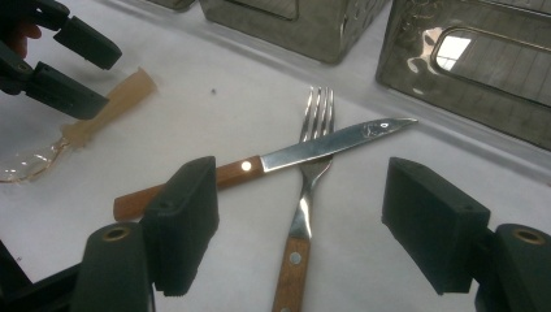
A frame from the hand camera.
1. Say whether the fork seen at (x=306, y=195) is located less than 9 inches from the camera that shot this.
yep
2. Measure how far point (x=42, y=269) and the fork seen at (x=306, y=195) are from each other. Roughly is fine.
about 7 inches
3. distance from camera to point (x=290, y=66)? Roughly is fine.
about 9 inches
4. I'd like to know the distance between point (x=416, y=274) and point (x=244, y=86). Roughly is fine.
about 7 inches
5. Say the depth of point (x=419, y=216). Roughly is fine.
about 3 inches
